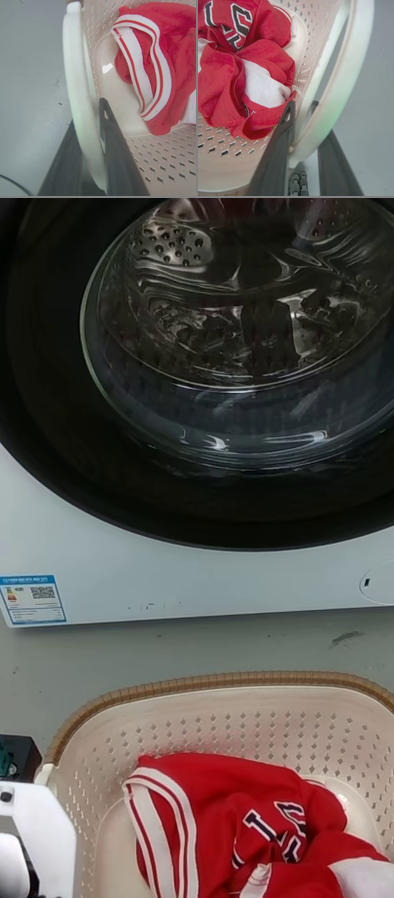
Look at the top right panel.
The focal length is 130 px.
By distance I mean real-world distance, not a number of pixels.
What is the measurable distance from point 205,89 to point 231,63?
0.041 meters

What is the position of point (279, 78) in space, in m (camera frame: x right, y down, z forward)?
(-0.022, -0.026, 0.179)

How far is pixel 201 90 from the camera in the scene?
0.153 m

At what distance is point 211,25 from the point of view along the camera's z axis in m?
0.152

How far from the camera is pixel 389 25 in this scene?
395mm

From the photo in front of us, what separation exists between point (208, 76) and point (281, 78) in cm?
8.3

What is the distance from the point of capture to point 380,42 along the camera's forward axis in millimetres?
395

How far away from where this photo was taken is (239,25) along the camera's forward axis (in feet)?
0.535

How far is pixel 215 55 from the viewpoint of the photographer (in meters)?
0.147

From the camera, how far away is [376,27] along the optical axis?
38.9 cm

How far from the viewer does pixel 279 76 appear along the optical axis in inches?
7.06

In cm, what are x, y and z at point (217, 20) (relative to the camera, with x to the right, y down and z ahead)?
(-8.9, -8.8, 15.0)

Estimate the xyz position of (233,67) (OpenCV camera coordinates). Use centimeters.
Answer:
(-6.7, -3.3, 14.5)

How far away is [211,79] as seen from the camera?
0.150 m
